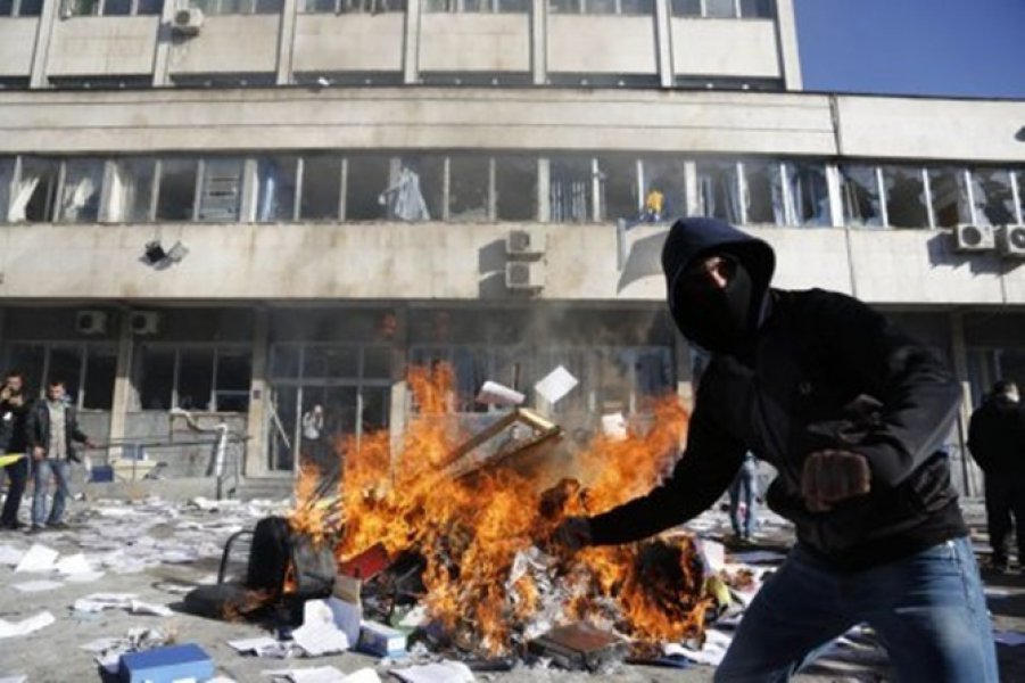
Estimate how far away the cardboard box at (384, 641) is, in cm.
471.5
